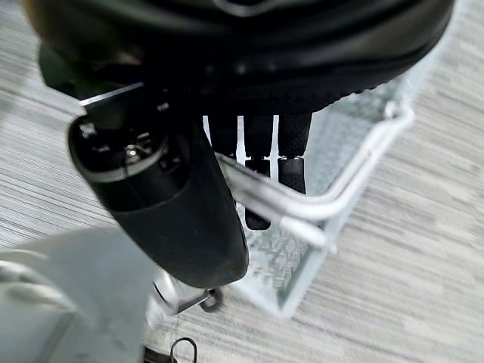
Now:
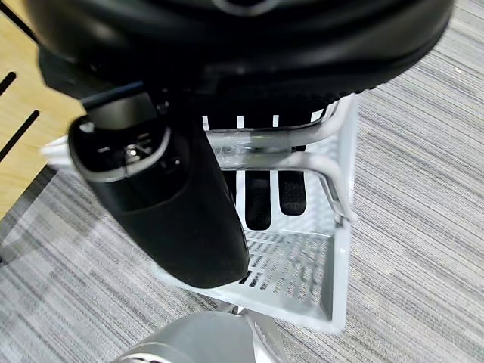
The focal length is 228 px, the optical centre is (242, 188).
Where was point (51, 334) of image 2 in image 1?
out of view
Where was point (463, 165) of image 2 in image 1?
hidden
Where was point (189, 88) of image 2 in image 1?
on the gripper
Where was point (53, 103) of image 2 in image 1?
out of view
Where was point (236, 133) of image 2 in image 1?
moved
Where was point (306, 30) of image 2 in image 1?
on the gripper
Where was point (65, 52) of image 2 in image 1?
on the gripper
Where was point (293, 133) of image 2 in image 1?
moved
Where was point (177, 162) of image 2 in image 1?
on the gripper
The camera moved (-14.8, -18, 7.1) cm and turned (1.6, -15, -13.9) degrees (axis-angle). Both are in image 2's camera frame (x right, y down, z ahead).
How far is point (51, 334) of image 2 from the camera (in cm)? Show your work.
Match in image 1: out of view, so can't triangulate
Estimated depth ≈ 60.8 cm
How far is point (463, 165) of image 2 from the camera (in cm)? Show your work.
Match in image 1: hidden, so can't triangulate
Estimated depth ≈ 60.2 cm
